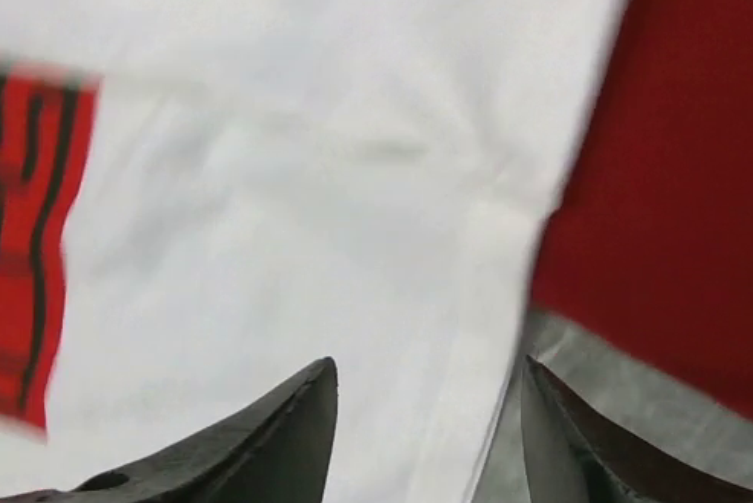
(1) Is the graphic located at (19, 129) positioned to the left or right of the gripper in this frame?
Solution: Left
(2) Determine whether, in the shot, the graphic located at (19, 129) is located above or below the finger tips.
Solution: Above
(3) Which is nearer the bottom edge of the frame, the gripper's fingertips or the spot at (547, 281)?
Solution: The gripper's fingertips
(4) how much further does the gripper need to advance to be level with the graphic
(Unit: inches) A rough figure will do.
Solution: Approximately 6 inches
